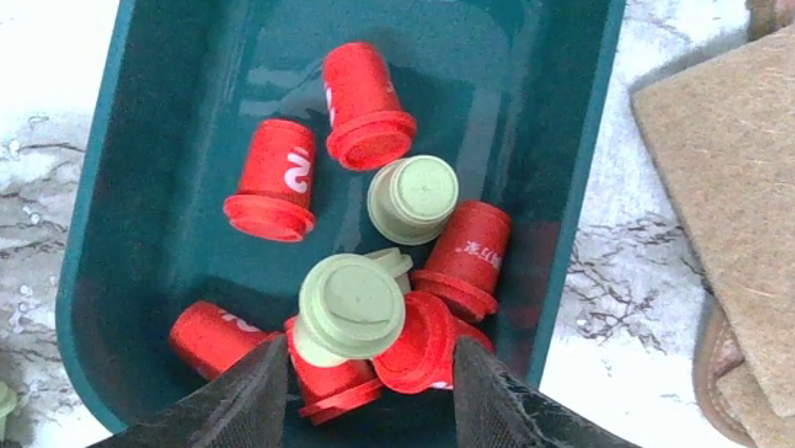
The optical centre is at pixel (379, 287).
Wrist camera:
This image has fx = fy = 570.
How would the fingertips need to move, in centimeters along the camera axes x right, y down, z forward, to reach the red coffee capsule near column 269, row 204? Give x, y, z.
(-3.5, -4.9, 6.7)

